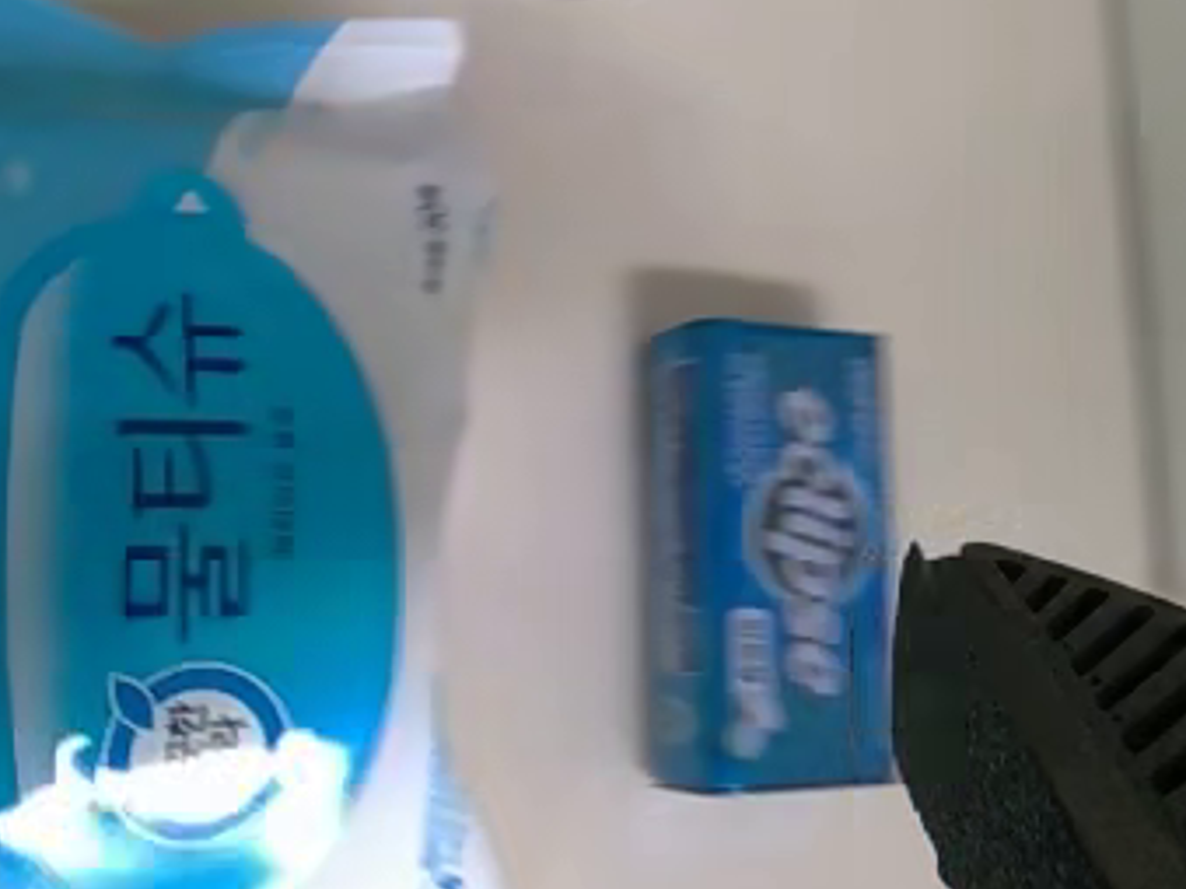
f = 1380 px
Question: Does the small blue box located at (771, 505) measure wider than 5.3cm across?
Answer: No

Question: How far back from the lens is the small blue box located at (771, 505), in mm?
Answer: About 227mm from the camera.

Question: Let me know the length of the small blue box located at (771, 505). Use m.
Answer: That's around 0.076m.

